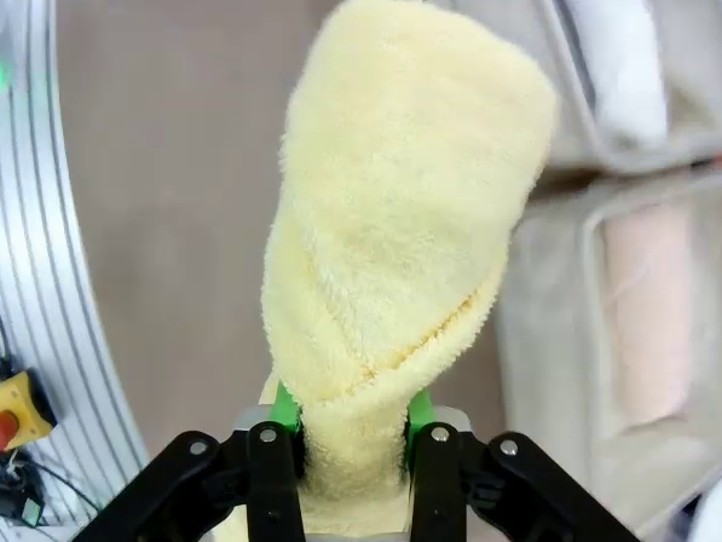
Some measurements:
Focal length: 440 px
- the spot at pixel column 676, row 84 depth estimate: 305 mm
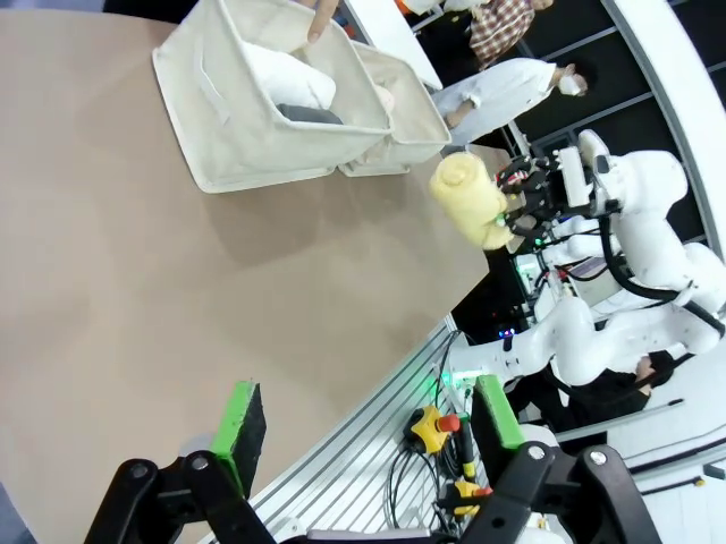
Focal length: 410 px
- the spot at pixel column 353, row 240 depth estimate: 648 mm
